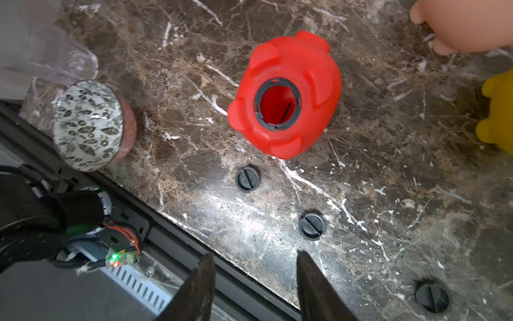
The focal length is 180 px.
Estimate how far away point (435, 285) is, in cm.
21.6
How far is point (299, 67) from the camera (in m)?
0.153
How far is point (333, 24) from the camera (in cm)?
24.7
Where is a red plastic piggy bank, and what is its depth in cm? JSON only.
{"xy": [284, 105], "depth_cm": 18.6}
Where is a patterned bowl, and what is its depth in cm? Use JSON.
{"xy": [95, 128], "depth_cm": 28.7}
